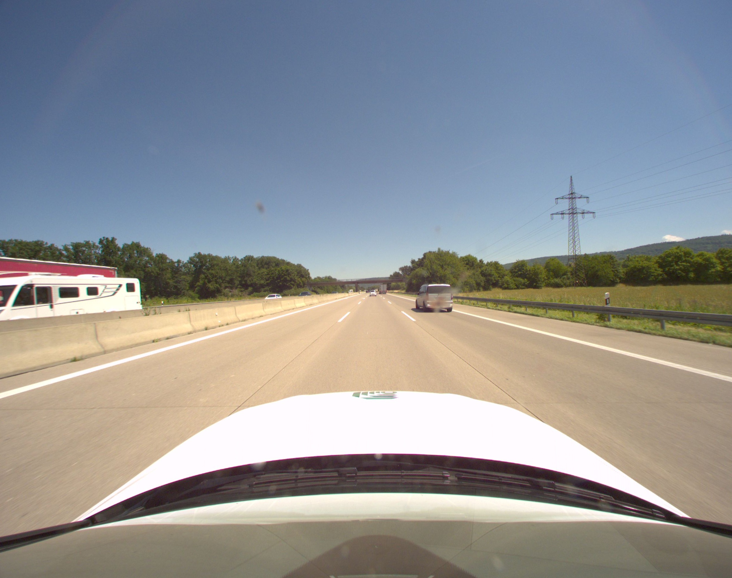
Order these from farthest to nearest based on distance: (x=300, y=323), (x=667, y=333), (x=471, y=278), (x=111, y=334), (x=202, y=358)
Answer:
(x=471, y=278)
(x=300, y=323)
(x=667, y=333)
(x=111, y=334)
(x=202, y=358)

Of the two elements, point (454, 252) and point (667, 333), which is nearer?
point (667, 333)

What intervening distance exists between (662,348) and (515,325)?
15.6 ft

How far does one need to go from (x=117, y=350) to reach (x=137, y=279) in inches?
559

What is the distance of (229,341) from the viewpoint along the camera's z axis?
8538mm

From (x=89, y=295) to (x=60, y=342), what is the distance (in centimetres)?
1232

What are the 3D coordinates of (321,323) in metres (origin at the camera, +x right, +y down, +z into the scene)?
(-2.31, 1.66, 12.83)

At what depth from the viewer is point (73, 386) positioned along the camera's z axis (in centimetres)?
452

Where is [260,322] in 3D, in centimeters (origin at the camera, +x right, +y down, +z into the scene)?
(-558, 173, 1382)

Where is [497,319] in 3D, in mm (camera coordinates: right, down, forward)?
(6198, 1550, 13396)

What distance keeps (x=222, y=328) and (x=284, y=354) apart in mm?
6643

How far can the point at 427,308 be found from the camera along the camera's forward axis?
58.1 ft

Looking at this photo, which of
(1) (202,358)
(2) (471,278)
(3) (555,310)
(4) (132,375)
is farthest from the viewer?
(2) (471,278)

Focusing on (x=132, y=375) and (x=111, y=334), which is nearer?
(x=132, y=375)

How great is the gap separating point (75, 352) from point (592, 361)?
11.4 meters

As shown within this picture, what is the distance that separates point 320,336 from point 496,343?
17.6ft

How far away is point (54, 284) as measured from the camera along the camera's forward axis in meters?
13.8

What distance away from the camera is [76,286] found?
14.5 metres

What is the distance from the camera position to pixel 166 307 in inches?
488

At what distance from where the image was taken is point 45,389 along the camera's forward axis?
4.40 metres

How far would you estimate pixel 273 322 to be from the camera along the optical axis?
13583 millimetres

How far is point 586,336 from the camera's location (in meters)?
8.44

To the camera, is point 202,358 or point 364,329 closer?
point 202,358
